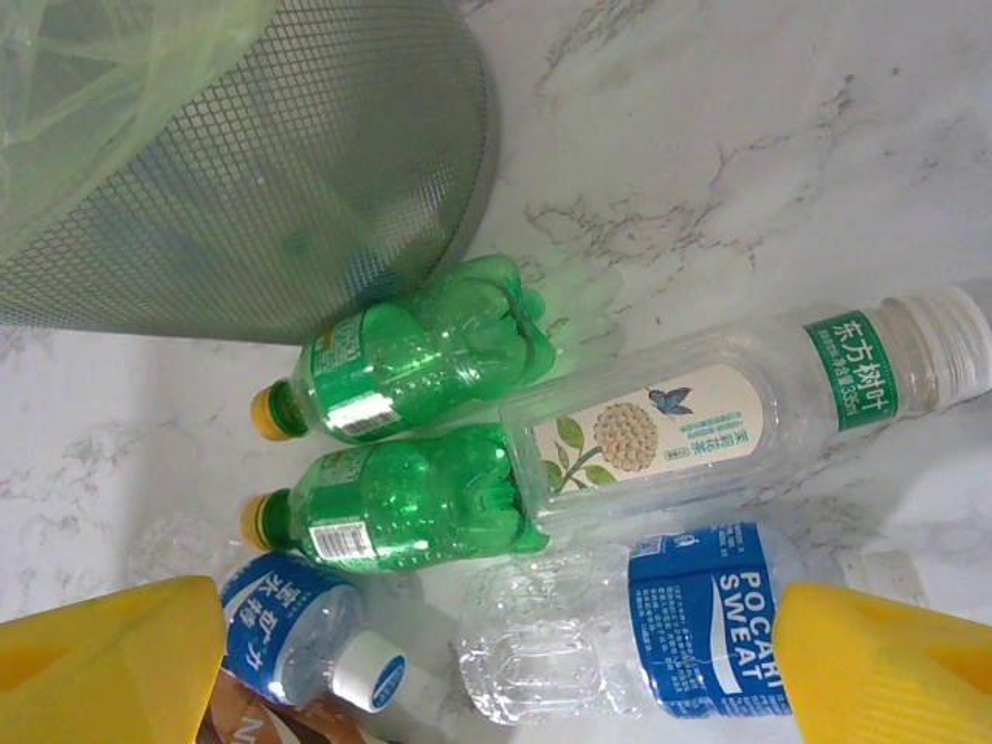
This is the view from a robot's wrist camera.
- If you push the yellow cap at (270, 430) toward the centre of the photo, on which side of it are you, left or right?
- Left.
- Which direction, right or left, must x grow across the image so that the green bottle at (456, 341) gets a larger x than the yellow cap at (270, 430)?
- Right.
